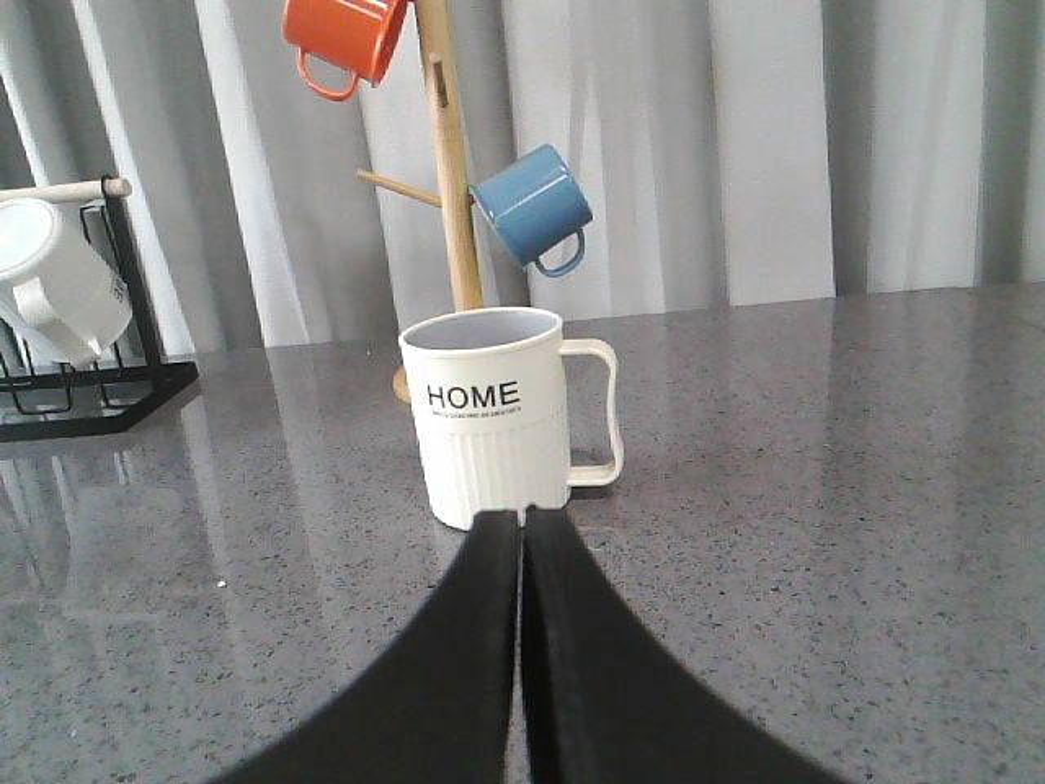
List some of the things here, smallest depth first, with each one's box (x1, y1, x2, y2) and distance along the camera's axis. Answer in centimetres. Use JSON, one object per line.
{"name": "white mug", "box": [400, 307, 624, 531], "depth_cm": 37.3}
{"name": "wooden mug tree", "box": [358, 0, 483, 402], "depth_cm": 53.4}
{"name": "white mug", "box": [0, 198, 132, 364], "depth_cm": 55.9}
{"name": "blue mug", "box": [470, 144, 593, 278], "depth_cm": 56.9}
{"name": "black metal dish rack", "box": [0, 178, 198, 443], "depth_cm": 67.6}

